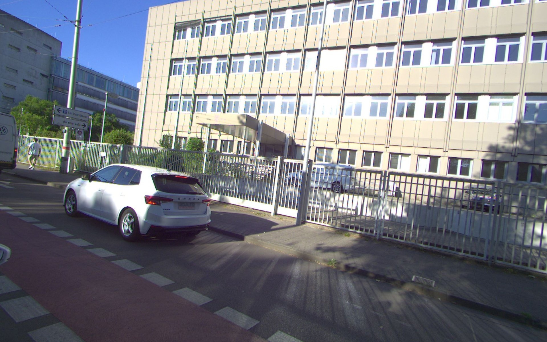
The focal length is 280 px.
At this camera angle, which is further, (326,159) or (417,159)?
(326,159)

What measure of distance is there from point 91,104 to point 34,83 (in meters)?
12.4

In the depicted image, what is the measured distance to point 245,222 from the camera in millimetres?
8697

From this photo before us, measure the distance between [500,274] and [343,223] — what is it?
467 centimetres

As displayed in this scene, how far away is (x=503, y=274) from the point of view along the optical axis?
611 centimetres

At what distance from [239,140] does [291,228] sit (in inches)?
995

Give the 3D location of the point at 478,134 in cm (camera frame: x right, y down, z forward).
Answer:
(1684, -350, 2329)

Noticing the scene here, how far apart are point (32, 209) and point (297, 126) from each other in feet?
81.9

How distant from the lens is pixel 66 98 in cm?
6623

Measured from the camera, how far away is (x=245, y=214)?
9767 millimetres

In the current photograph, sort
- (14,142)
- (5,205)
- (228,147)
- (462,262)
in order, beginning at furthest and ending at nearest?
(228,147), (14,142), (5,205), (462,262)

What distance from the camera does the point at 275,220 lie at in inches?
368

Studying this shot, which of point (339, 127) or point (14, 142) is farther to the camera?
point (339, 127)

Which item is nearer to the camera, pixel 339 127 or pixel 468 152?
pixel 468 152

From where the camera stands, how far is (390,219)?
12.2 m

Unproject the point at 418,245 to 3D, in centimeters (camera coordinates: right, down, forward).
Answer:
(376, 168, 735)

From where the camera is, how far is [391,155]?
26152 millimetres

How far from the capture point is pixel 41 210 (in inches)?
281

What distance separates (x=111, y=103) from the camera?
7662 cm

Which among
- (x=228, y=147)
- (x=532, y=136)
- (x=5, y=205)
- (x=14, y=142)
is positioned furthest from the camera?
(x=228, y=147)

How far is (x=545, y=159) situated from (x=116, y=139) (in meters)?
33.4

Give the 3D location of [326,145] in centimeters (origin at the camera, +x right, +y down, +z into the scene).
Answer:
(521, -322, 2831)

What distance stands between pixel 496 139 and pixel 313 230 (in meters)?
22.6
